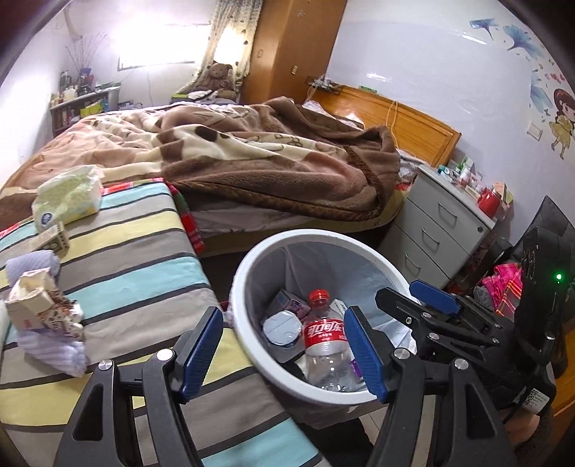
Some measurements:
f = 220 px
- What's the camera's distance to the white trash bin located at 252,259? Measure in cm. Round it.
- about 26cm
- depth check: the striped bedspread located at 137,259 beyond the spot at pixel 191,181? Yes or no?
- no
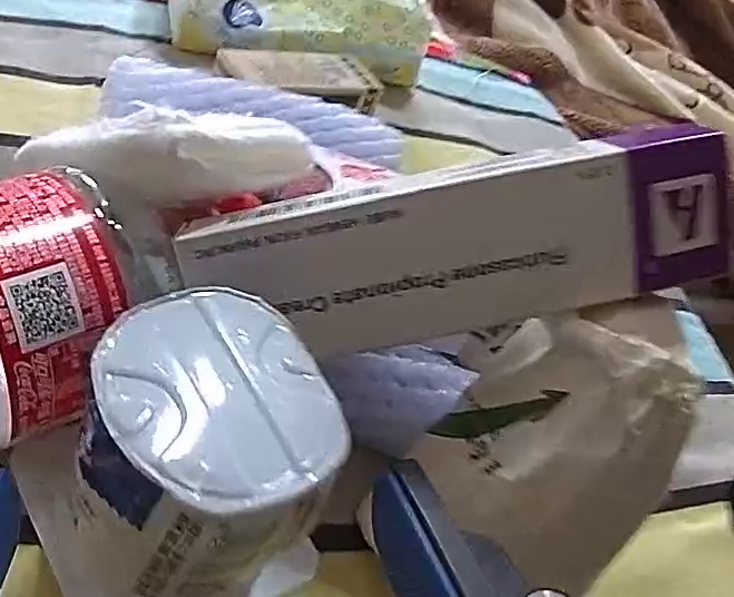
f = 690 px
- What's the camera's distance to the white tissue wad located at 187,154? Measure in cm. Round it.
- about 15cm
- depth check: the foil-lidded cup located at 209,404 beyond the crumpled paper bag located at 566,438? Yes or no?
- no
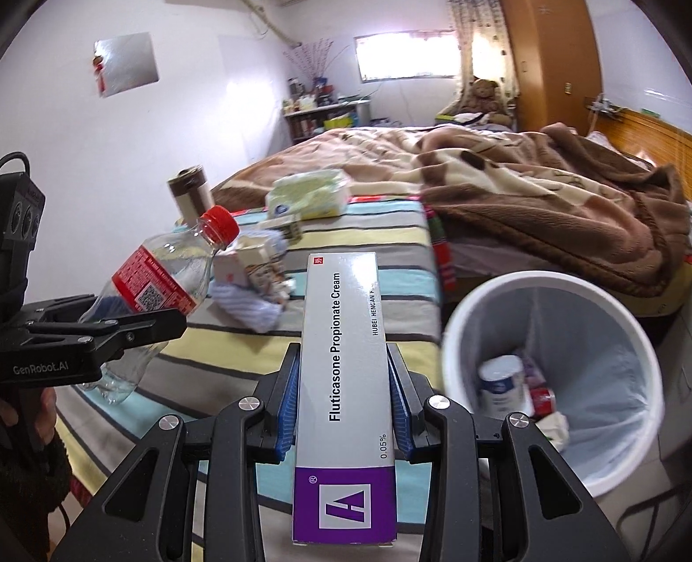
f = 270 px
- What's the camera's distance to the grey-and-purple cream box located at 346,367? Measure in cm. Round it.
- about 10cm
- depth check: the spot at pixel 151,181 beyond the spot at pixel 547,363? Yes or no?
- yes
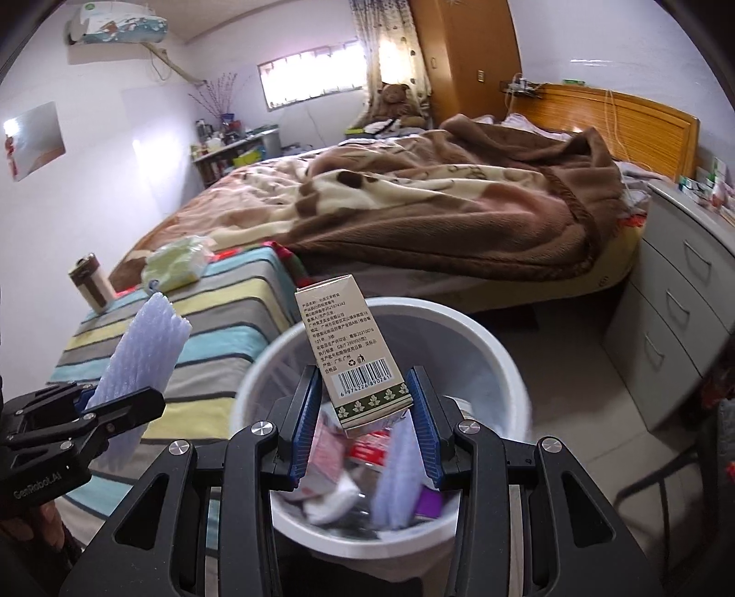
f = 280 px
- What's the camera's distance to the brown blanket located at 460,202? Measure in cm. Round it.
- about 59cm
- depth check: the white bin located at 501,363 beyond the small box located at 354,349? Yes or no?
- yes
